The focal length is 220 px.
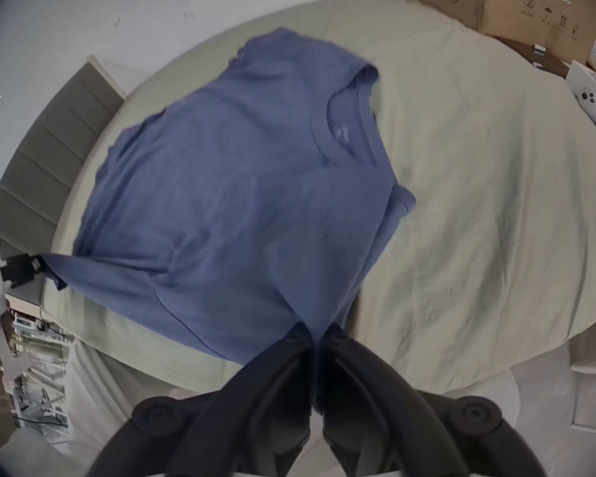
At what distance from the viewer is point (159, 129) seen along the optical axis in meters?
0.371

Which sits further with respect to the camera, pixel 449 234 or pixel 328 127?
pixel 328 127

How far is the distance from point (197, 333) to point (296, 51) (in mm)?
473

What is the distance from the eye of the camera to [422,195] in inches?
6.67

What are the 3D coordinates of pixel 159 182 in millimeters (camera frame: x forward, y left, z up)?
(290, 211, 82)

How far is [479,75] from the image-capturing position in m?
0.196

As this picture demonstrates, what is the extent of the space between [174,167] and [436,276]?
35.4cm

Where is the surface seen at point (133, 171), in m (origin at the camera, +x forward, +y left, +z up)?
(0.326, 0.302, 0.118)

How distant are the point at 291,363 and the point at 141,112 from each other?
772 mm

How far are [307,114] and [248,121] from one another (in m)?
0.086

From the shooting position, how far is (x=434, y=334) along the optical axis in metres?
0.133

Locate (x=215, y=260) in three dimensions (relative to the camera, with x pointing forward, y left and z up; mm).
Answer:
(219, 84, -23)

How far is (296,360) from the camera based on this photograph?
0.076 metres

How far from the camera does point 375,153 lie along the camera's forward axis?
0.636ft

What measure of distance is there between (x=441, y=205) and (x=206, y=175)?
262 millimetres

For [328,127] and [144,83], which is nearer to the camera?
[328,127]

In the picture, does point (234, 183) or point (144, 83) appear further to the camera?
point (144, 83)

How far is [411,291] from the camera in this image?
14.9 centimetres

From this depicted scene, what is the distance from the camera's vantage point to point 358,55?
273mm

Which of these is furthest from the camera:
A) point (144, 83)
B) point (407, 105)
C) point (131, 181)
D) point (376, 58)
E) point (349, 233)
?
point (144, 83)

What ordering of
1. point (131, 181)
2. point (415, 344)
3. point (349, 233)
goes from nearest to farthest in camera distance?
1. point (415, 344)
2. point (349, 233)
3. point (131, 181)

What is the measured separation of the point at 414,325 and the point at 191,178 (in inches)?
11.58

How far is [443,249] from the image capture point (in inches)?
5.91
